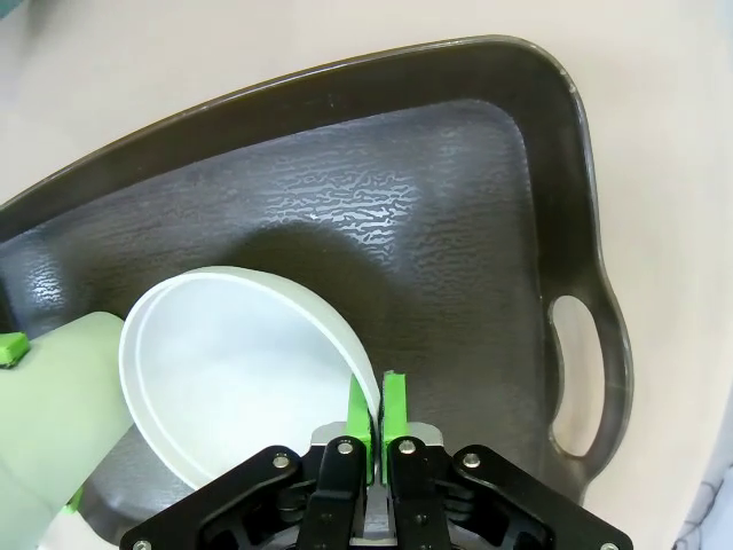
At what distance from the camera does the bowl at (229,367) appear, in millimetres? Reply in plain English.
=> Looking through the camera, the bowl at (229,367) is about 173 mm away.
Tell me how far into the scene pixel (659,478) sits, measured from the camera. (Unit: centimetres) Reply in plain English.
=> Relative to the camera, pixel (659,478) sits at a depth of 20.0 cm.
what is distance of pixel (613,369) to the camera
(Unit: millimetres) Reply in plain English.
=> Pixel (613,369) appears at a camera distance of 144 mm.
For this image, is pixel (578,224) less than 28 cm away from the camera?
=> yes
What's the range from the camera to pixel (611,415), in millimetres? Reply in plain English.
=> Measured from the camera, pixel (611,415) is 151 mm away.
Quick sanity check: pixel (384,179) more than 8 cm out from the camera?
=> yes
